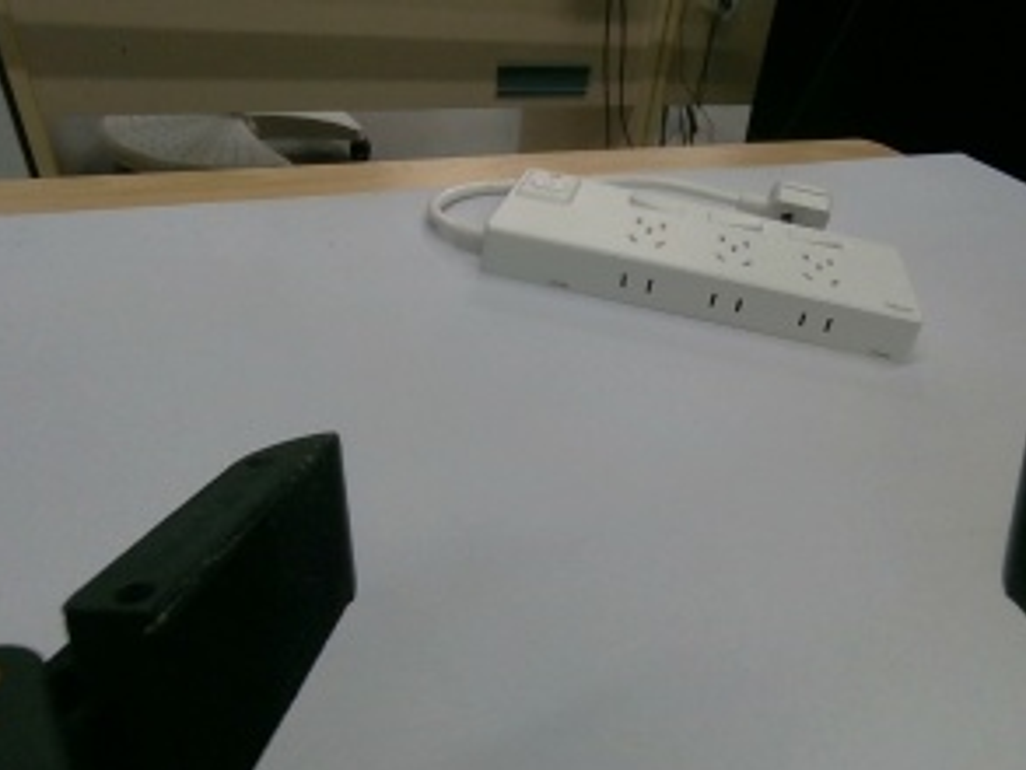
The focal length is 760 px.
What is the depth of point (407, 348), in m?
0.320
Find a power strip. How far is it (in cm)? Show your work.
Location: (635, 246)
Endpoints: (491, 214), (918, 308)
Size in pixels = √((918 - 491)² + (308 - 214)²) = 437 px
Actual size ≈ 21.2 cm
Distance from the camera = focal length × actual size / size in pixels = 760 × 21.2 / 437 = 36.9 cm
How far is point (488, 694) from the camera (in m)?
0.200
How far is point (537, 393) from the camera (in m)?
0.308
